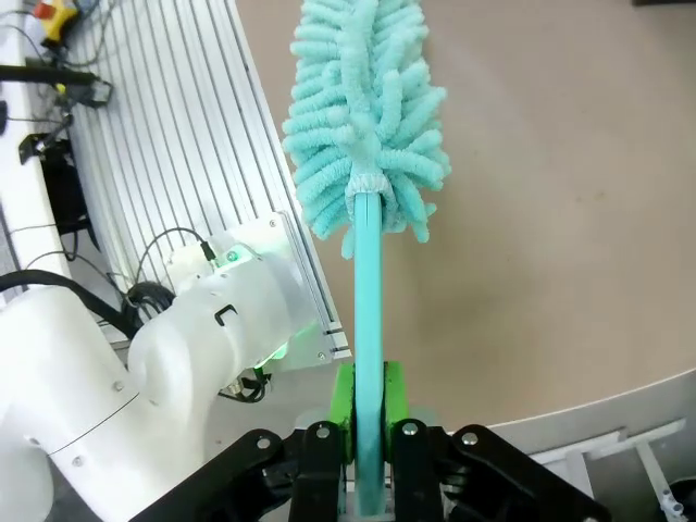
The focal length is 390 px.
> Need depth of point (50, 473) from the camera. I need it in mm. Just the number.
246
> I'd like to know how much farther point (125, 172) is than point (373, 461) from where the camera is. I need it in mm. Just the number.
497
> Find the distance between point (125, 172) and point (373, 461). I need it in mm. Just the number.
683
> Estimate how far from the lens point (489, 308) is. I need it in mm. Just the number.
365
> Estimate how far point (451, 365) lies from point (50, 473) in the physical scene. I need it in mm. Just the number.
414
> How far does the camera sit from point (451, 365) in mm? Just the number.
392
